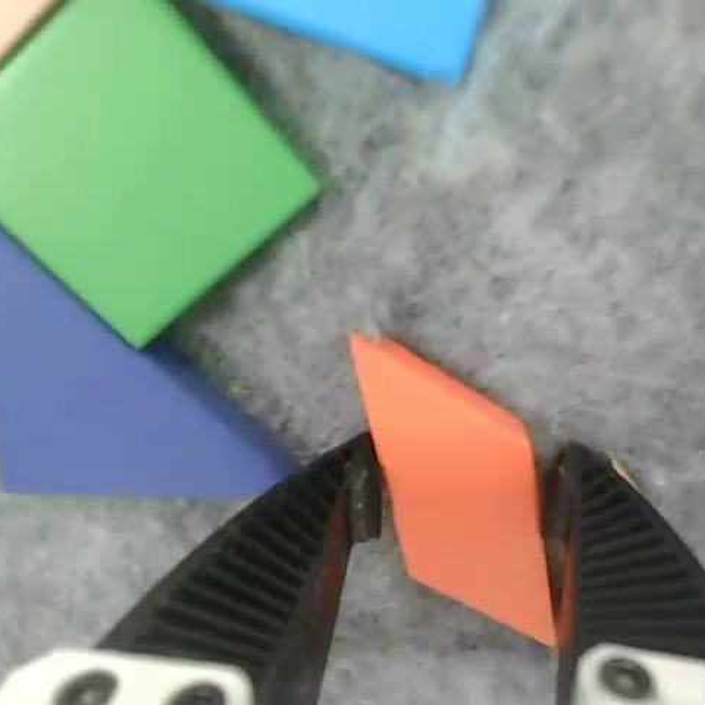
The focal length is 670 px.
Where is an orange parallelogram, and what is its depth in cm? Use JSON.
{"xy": [461, 492], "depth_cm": 11.8}
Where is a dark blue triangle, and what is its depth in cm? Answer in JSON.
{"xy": [87, 404], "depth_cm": 10.1}
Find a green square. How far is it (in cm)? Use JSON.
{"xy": [116, 163], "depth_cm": 8.7}
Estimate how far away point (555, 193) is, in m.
0.101
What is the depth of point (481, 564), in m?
0.125
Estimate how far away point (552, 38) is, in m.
0.092
